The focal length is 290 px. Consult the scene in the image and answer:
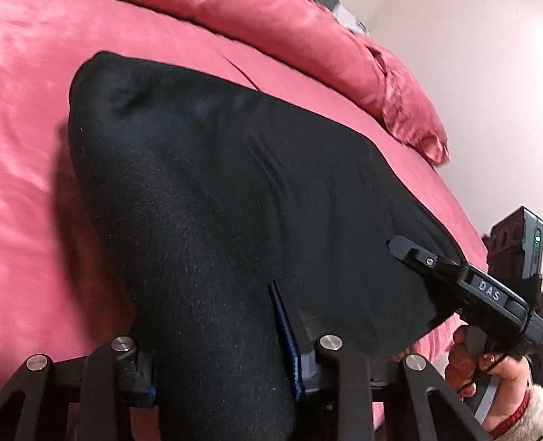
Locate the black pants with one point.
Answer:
(232,201)

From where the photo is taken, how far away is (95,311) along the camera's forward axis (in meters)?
0.14

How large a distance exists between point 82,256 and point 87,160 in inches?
2.92

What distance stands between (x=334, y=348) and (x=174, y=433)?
53 millimetres

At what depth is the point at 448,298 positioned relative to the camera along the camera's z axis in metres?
0.24

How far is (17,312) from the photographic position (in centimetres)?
10.9

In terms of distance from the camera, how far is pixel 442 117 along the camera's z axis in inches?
68.76

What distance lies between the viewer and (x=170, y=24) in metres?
0.48

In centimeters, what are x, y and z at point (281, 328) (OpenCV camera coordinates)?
(0.4, 3.7, 9.4)

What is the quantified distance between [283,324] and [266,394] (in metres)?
0.03

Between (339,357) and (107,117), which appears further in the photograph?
(107,117)

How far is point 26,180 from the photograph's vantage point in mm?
151

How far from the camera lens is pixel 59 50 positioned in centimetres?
24.3

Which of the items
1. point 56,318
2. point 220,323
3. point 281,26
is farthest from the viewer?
point 281,26

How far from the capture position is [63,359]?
11.4 centimetres

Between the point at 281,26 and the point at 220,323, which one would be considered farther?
the point at 281,26

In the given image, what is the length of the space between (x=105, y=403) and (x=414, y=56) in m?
2.58

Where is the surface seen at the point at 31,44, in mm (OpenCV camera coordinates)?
(-293, -226, 221)
